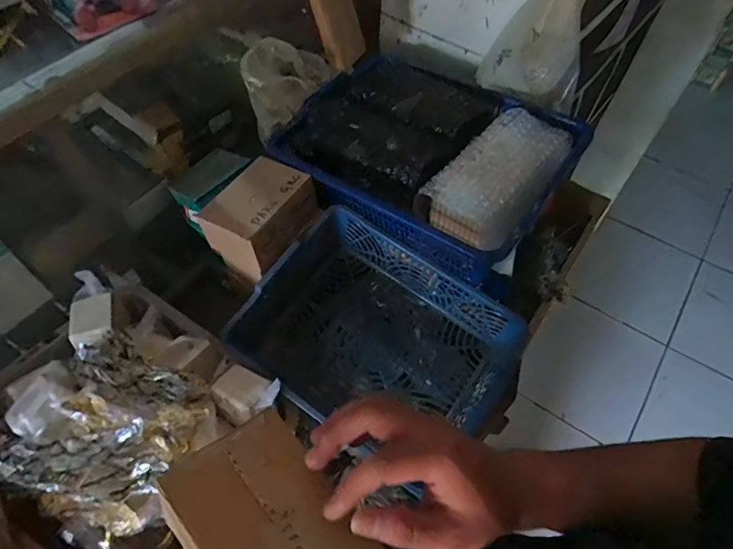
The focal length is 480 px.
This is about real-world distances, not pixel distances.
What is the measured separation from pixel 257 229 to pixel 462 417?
31.6 centimetres

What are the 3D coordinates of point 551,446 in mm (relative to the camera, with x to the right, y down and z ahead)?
(530, 493, 1381)

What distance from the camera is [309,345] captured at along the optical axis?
0.62 meters

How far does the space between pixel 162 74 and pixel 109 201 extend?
0.801 feet

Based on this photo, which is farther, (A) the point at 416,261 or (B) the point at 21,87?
(A) the point at 416,261

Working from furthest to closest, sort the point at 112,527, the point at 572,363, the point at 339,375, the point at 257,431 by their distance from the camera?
the point at 572,363
the point at 339,375
the point at 112,527
the point at 257,431

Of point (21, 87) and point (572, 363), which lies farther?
point (572, 363)

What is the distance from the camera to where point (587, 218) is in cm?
79.6

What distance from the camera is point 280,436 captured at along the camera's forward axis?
30.9cm

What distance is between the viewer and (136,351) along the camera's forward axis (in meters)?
0.55

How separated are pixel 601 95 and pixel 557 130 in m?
0.69

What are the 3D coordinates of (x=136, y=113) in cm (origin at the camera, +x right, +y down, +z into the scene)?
(-31.0, -21.7, 65.1)

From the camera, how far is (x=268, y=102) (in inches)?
24.68

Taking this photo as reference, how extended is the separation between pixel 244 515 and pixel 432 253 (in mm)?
366

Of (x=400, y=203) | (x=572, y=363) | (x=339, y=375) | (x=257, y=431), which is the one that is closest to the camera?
(x=257, y=431)

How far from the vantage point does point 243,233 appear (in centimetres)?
53.1

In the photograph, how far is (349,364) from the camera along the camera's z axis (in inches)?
24.34

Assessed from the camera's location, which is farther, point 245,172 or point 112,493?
point 245,172

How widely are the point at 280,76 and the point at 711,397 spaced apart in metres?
1.49

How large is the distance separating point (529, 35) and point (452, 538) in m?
0.64

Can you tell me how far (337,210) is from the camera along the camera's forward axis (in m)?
0.62

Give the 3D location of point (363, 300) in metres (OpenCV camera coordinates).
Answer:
(-0.003, 0.035, 0.647)

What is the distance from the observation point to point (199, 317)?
0.74 meters
